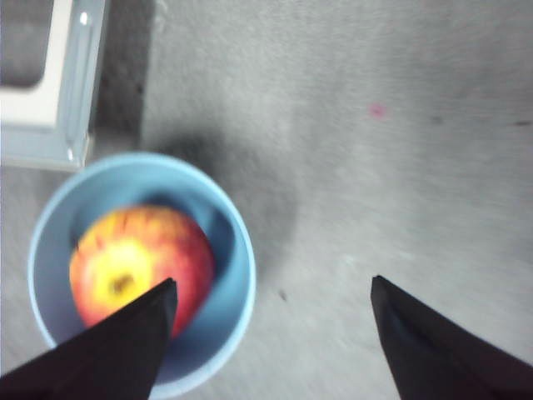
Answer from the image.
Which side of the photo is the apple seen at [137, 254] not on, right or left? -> right
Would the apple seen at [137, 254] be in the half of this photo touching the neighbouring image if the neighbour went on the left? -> yes
